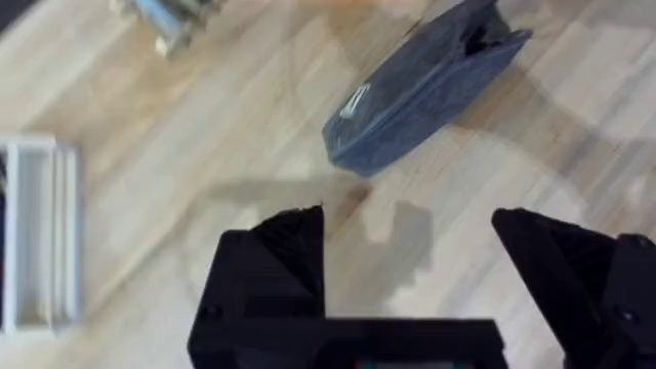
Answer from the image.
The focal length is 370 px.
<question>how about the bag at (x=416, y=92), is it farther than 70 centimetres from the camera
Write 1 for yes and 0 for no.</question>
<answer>0</answer>
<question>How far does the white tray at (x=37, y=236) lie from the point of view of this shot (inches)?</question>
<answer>14.5 inches, roughly.</answer>
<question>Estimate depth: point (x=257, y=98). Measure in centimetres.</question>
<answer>Estimated at 41.4 centimetres.</answer>
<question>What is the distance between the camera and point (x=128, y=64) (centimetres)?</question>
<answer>Point (x=128, y=64) sits about 40.8 centimetres away.</answer>
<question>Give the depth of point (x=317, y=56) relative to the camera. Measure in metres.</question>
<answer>0.422 metres.</answer>
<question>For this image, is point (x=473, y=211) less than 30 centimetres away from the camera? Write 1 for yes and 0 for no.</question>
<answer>0</answer>
